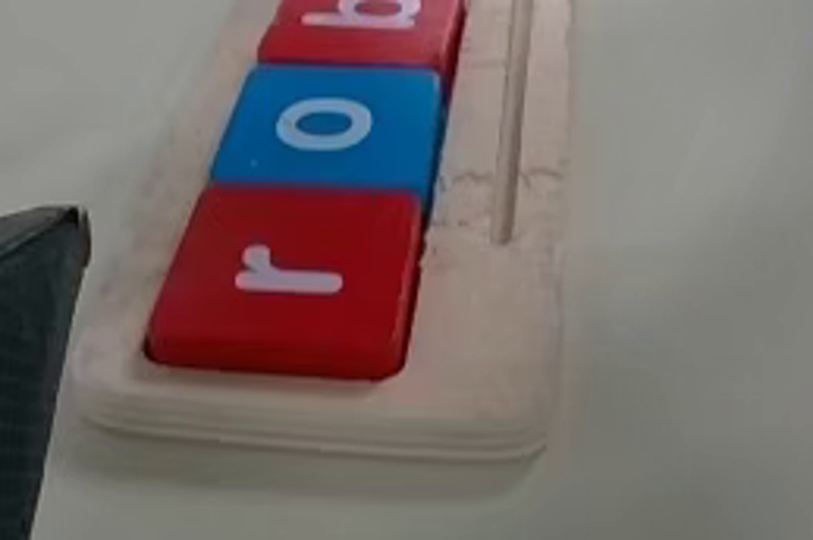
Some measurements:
The true width of the red tile located at (290,277) is 2.9 cm.
The red tile located at (290,277) has a depth from the camera of 14.6 cm.
The blue tile located at (312,127) lies at roughly 17.1 cm from the camera.
